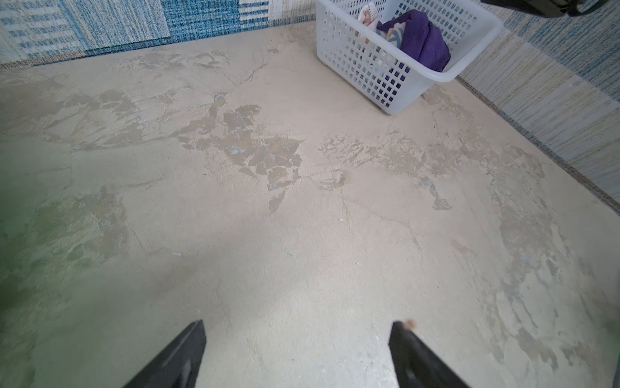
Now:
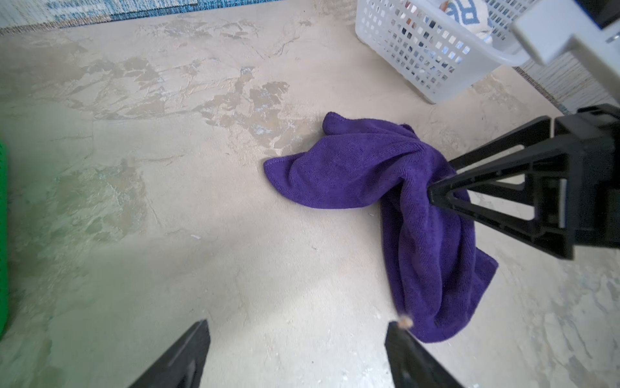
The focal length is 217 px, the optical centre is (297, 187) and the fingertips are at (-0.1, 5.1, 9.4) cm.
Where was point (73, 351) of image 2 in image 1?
[57, 377]
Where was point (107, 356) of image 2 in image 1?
[92, 377]
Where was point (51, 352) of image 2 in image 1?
[35, 380]
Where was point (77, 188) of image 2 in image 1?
[57, 218]
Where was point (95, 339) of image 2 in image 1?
[79, 362]
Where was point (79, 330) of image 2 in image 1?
[63, 355]
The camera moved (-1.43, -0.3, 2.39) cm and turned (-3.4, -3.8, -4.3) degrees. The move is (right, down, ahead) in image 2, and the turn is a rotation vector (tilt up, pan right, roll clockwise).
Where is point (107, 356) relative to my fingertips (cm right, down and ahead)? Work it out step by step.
Match in image 1: (92, 377)
Lens distortion: small
With the camera's turn undone = (92, 377) rotated by (3.4, 3.8, 4.3) degrees = (114, 332)
Shift in y = 332 - 356 = -24 px
Pixels from centre = 332 - 187 = 145 px
Depth = (focal length × move down - pixels from centre × move ahead) / shift = (217 × (-0.3) - 145 × 2.39) / (-24) = (-65.1 - 346.55) / (-24) = -411.65 / (-24) = 17.2 cm
Right of the camera ≈ -15.1 cm
Down from the camera ≈ 12.6 cm
From the fingertips = (right, down, depth) - fingertips = (-15.1, 12.6, 17.2) - (-0.1, 5.1, 9.4) = (-15.0, 7.5, 7.8) cm
Would closing now pinch that exact spot? no
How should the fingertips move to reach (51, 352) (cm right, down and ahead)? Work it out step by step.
Match in image 1: (35, 380)
Lens distortion: small, but non-square pixels can throw off triangulation
Estimated depth ≈ 16.1 cm
Right of the camera ≈ -18.3 cm
Down from the camera ≈ 11.5 cm
From the fingertips = (right, down, depth) - fingertips = (-18.3, 11.5, 16.1) - (-0.1, 5.1, 9.4) = (-18.2, 6.4, 6.7) cm
Would closing now pinch that exact spot? no
